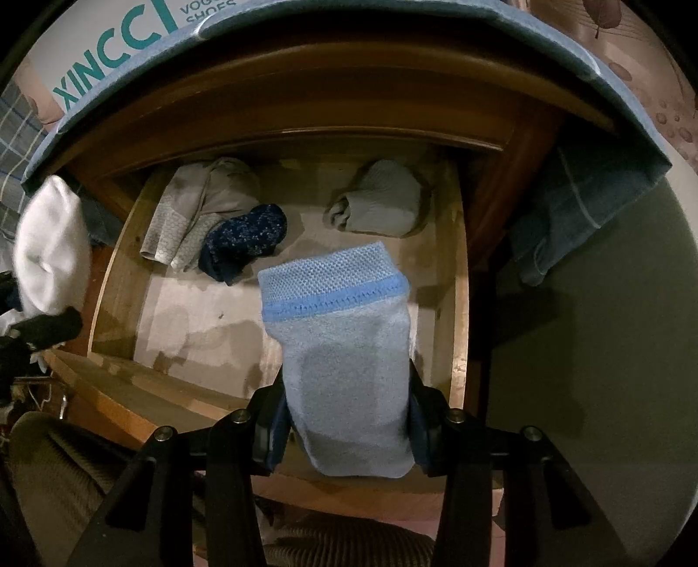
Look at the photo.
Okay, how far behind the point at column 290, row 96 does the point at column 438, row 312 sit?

113 mm

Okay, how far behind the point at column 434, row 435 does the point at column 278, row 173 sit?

230 mm

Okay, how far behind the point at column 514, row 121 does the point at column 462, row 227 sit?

88 mm

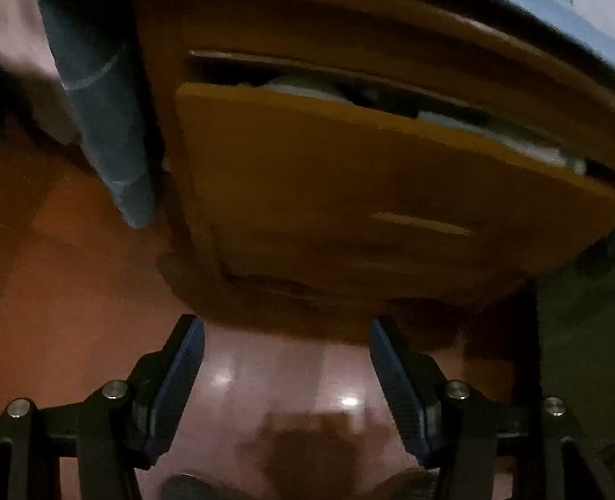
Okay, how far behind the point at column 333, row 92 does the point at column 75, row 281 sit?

248 mm

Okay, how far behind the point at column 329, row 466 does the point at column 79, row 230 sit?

87 mm

